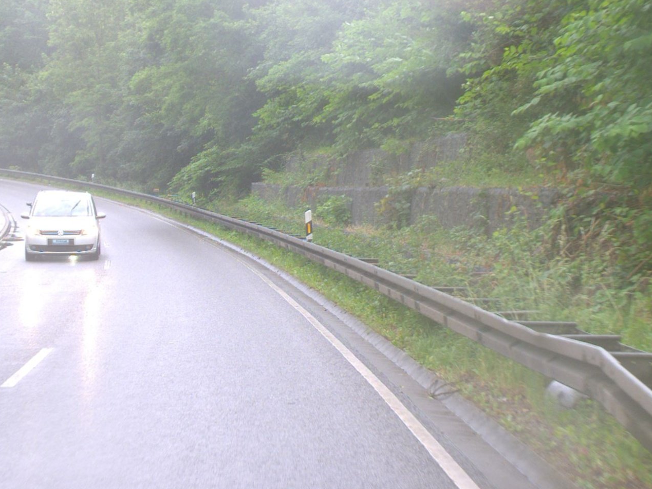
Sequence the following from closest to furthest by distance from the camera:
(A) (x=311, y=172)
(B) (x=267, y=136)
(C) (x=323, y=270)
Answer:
(C) (x=323, y=270) → (A) (x=311, y=172) → (B) (x=267, y=136)

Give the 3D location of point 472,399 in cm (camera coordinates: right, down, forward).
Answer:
(112, 118, 1350)

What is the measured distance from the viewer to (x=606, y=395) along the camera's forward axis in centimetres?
972

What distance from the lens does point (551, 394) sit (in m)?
12.2

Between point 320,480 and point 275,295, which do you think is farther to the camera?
point 275,295

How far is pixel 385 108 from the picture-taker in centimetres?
3993

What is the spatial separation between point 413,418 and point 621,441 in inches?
108

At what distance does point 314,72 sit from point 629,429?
4669 cm

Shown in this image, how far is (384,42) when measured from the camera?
40877 millimetres

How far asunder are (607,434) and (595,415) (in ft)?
0.48

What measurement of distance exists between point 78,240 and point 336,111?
8.66 metres

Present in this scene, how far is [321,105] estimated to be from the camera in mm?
51799

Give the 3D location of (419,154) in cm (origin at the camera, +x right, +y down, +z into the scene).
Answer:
(191, -183, 3601)

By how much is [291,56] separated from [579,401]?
1970 inches

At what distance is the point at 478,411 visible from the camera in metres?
13.1

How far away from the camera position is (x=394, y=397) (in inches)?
560

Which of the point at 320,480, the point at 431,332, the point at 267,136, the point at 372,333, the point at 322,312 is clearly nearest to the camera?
the point at 320,480

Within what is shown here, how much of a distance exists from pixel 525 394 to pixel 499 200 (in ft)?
33.8

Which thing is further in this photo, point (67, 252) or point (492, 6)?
point (67, 252)

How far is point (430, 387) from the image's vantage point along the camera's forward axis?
15.5 meters

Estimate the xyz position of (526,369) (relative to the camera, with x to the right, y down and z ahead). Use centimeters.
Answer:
(149, 93, 1317)

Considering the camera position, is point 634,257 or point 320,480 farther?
point 634,257

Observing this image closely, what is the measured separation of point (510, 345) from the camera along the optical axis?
1317cm
